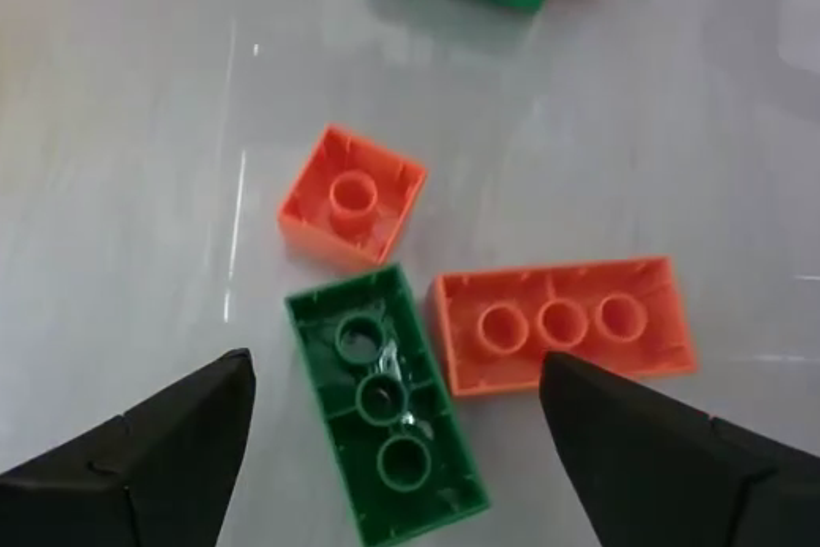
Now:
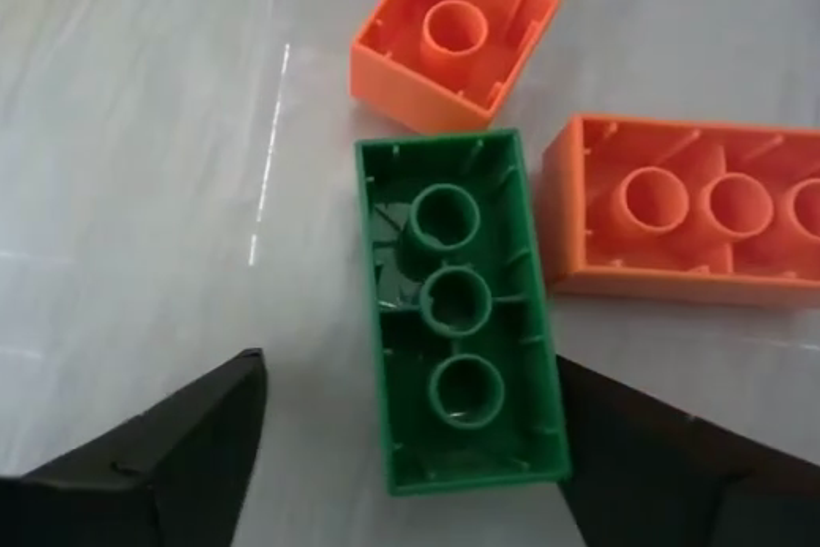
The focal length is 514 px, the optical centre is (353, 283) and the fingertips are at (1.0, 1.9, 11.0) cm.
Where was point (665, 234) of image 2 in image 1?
[515, 352]
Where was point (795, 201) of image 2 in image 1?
[602, 313]
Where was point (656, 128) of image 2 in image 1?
[496, 276]
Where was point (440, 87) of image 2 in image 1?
[343, 243]
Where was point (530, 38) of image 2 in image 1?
[408, 197]
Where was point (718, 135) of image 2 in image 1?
[543, 273]
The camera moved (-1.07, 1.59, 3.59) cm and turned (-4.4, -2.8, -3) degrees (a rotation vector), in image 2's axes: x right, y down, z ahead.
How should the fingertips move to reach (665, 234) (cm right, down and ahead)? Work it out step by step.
Same point in image 1: (515, 352)
Lens distortion: small
Corrected for the turn = (515, 352) rotated by (4.4, 2.8, 3) degrees = (539, 322)
Parallax in x = 539 − 665 = -126 px
Pixels from centre = 539 − 353 = 186 px
Depth = (focal length × move right − pixels from centre × move ahead) / parallax = (514 × (-1.07) − 186 × 3.59) / (-126) = (-549.98 − 667.74) / (-126) = -1217.72 / (-126) = 9.7 cm
Right of the camera = (x − centre x) × depth / focal length = (665 − 353) × 9.7 / 514 = 5.9 cm
Down from the camera = (y − centre y) × depth / focal length = (234 − 283) × 9.7 / 514 = -0.9 cm
From the fingertips = (right, down, depth) − fingertips = (5.9, -0.9, 9.7) − (1.0, 1.9, 11.0) = (4.9, -2.8, -1.3) cm
Between the fingers? no
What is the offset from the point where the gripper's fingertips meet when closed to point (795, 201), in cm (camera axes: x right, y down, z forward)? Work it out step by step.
Same point in image 1: (602, 313)
Lens distortion: small
Corrected for the turn = (602, 313) rotated by (4.4, 2.8, 3) degrees = (632, 288)
Parallax in x = 632 − 795 = -163 px
Pixels from centre = 632 − 353 = 279 px
Depth = (focal length × move right − pixels from centre × move ahead) / parallax = (514 × (-1.07) − 279 × 3.59) / (-163) = (-549.98 − 1001.61) / (-163) = -1551.59 / (-163) = 9.5 cm
Right of the camera = (x − centre x) × depth / focal length = (795 − 353) × 9.5 / 514 = 8.2 cm
Down from the camera = (y − centre y) × depth / focal length = (201 − 283) × 9.5 / 514 = -1.5 cm
From the fingertips = (right, down, depth) − fingertips = (8.2, -1.5, 9.5) − (1.0, 1.9, 11.0) = (7.2, -3.4, -1.5) cm
Between the fingers? no
